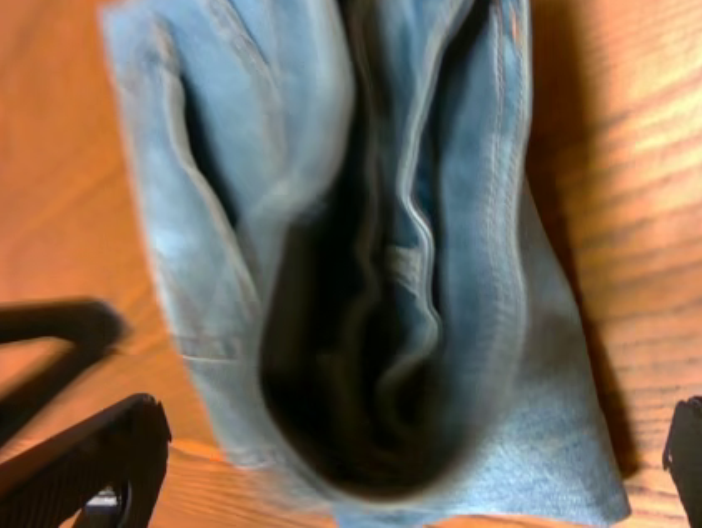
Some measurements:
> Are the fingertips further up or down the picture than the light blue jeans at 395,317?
down
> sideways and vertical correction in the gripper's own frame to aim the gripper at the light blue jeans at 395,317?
left by 8 mm and down by 30 mm
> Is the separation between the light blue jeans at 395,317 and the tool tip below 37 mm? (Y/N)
N
